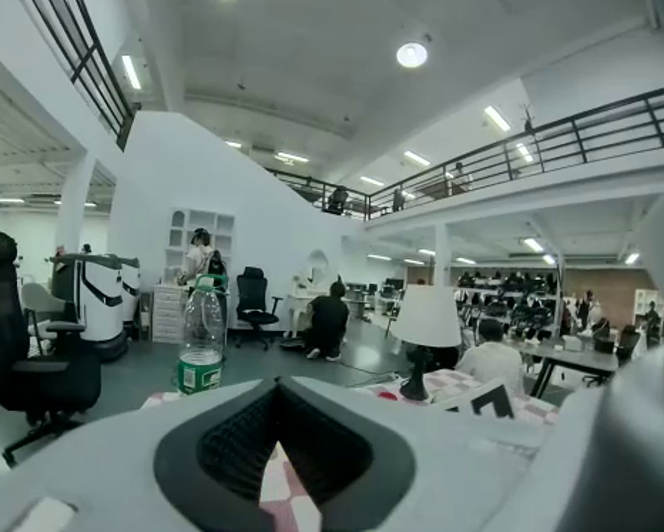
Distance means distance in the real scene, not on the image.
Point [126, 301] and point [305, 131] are 7.06 m apart.
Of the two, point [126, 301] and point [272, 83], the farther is point [272, 83].
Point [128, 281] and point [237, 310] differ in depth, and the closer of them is point [128, 281].
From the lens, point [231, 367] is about 2.02 m away.
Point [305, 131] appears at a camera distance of 6.57 m.
